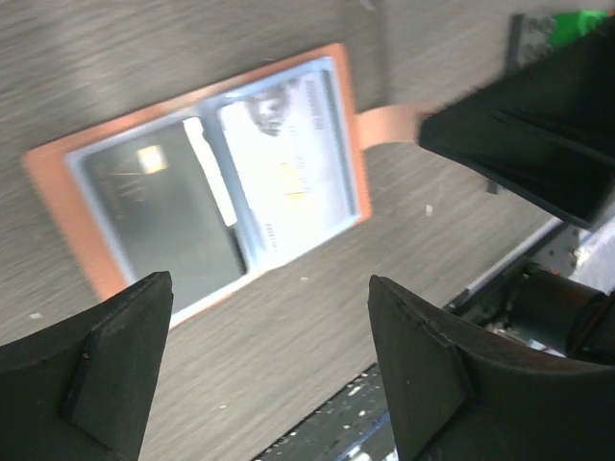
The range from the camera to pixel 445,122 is 18 centimetres.
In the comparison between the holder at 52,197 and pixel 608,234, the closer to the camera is the holder at 52,197.
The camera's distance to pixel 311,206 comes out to 23 centimetres.
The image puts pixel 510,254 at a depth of 40 centimetres.
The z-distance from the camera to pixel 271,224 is 22 centimetres.
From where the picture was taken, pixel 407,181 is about 29 centimetres away.
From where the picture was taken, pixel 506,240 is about 39 centimetres away.
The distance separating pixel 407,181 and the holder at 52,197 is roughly 21 centimetres.
